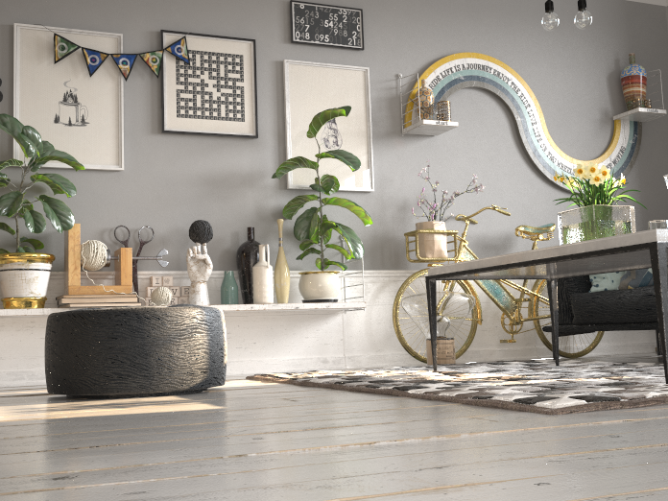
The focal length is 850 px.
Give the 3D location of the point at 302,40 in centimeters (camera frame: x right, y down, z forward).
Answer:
(-19, -130, 525)

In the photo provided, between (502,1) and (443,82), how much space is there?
0.83m

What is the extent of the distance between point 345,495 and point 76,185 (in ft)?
12.6

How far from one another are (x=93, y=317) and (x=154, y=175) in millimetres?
1771

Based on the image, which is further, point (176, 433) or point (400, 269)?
point (400, 269)

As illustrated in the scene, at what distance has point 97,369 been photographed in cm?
315

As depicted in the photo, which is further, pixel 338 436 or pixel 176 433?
pixel 176 433

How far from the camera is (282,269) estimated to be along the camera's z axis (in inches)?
189

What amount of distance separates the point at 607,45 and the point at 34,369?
455cm

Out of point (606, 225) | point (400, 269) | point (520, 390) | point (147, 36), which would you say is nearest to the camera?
point (520, 390)

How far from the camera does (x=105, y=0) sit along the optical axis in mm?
4801

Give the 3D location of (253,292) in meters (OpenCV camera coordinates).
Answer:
(-0.45, 0.23, 4.72)

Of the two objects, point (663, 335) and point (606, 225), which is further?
point (606, 225)

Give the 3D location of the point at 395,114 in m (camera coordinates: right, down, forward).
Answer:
(0.40, -0.88, 5.49)

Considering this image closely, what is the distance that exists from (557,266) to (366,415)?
157cm

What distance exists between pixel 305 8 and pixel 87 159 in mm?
1681

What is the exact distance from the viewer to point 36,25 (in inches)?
181

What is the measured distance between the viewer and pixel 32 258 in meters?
4.18

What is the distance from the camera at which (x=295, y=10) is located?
207 inches

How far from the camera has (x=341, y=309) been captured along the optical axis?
5097mm

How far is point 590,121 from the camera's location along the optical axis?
6.13m

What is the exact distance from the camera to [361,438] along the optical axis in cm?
173

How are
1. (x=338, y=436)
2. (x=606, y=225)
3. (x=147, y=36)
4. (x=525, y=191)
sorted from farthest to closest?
(x=525, y=191), (x=147, y=36), (x=606, y=225), (x=338, y=436)
